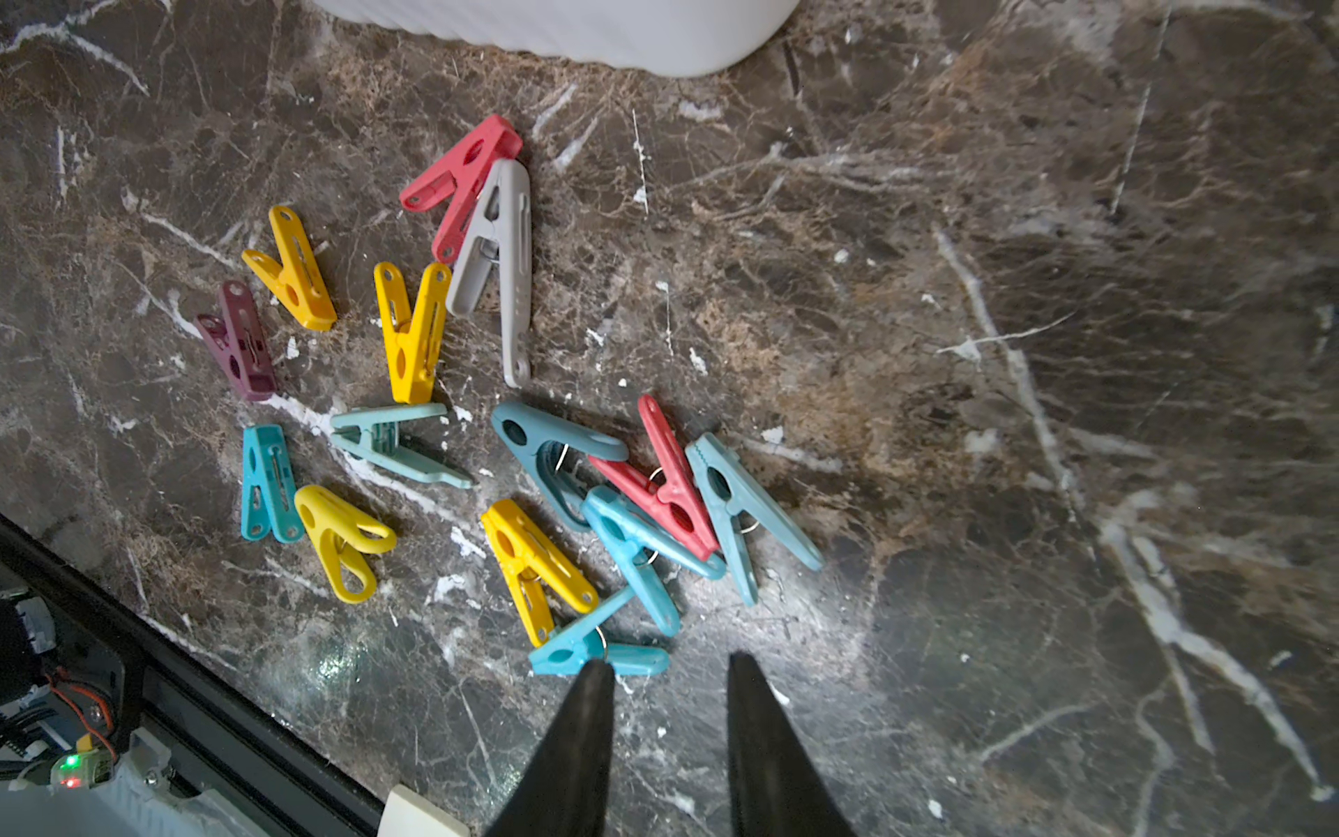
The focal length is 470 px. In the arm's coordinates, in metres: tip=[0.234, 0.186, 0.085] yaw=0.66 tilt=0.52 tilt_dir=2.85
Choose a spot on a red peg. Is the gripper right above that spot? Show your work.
Red peg: at (671, 501)
Spot straight below the gripper: (732, 569)
Gap right in the picture ≈ -0.021 m
Gap up in the picture ≈ 0.020 m
Picture right, in the arm's axes = (cos(yaw), sin(yaw)) = (cos(0.66), sin(0.66)) = (0.790, 0.613)
Picture up, in the arm's axes = (-sin(yaw), cos(yaw)) = (-0.613, 0.790)
Move = gap right × picture right + gap up × picture up = -0.021 × (0.790, 0.613) + 0.020 × (-0.613, 0.790) = (-0.029, 0.003) m
Target = tip + move = (0.234, 0.186) + (-0.029, 0.003) = (0.205, 0.189) m
Distance to move = √((-0.029)² + 0.003²) = 0.029 m
Lined up (within 0.02 m)? 0.029 ≥ 0.02, so no
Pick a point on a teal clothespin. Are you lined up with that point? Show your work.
Teal clothespin: at (365, 434)
Spot straight below the gripper: (732, 569)
Gap right in the picture ≈ -0.159 m
Gap up in the picture ≈ 0.038 m
Picture right, in the arm's axes = (cos(yaw), sin(yaw)) = (cos(0.66), sin(0.66)) = (0.790, 0.613)
Picture up, in the arm's axes = (-sin(yaw), cos(yaw)) = (-0.613, 0.790)
Move = gap right × picture right + gap up × picture up = -0.159 × (0.790, 0.613) + 0.038 × (-0.613, 0.790) = (-0.149, -0.067) m
Target = tip + move = (0.234, 0.186) + (-0.149, -0.067) = (0.085, 0.119) m
Distance to move = √((-0.149)² + (-0.067)²) = 0.163 m
Lined up (within 0.02 m)? 0.163 ≥ 0.02, so no
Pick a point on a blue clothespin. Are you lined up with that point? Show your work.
Blue clothespin: at (267, 472)
Spot straight below the gripper: (732, 569)
Gap right in the picture ≈ -0.230 m
Gap up in the picture ≈ 0.017 m
Picture right, in the arm's axes = (cos(yaw), sin(yaw)) = (cos(0.66), sin(0.66)) = (0.790, 0.613)
Picture up, in the arm's axes = (-sin(yaw), cos(yaw)) = (-0.613, 0.790)
Move = gap right × picture right + gap up × picture up = -0.230 × (0.790, 0.613) + 0.017 × (-0.613, 0.790) = (-0.192, -0.128) m
Target = tip + move = (0.234, 0.186) + (-0.192, -0.128) = (0.042, 0.058) m
Distance to move = √((-0.192)² + (-0.128)²) = 0.231 m
Lined up (within 0.02 m)? 0.231 ≥ 0.02, so no
